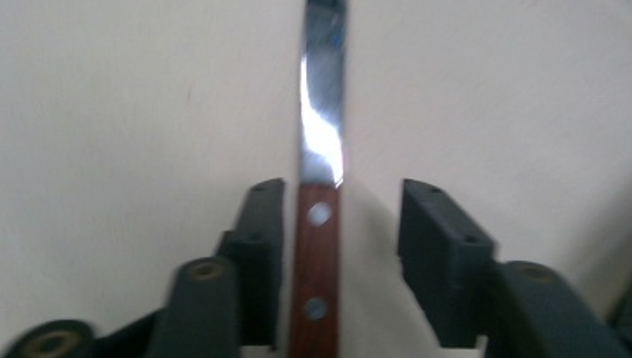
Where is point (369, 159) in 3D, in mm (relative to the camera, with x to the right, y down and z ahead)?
(18, -7, 125)

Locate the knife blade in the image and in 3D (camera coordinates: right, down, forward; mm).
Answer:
(322,136), at (2, -14, 126)

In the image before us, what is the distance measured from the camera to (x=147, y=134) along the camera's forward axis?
0.419ft

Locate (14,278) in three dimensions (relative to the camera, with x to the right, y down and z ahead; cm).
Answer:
(-9.7, 3.2, 11.8)

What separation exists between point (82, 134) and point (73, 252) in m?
0.040

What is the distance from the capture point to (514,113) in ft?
0.415

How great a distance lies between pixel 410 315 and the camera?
0.115 metres

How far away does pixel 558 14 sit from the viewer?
0.133 meters

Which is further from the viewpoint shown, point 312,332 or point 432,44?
point 432,44

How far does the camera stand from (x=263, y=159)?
0.411 ft

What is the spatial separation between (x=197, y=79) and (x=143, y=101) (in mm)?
20

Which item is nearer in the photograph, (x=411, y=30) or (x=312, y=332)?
(x=312, y=332)

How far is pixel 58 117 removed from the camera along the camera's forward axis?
0.426ft

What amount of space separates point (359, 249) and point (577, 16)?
110 mm

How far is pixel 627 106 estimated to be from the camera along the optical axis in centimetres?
12.6

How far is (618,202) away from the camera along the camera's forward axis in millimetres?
121

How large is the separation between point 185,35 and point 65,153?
0.192 ft
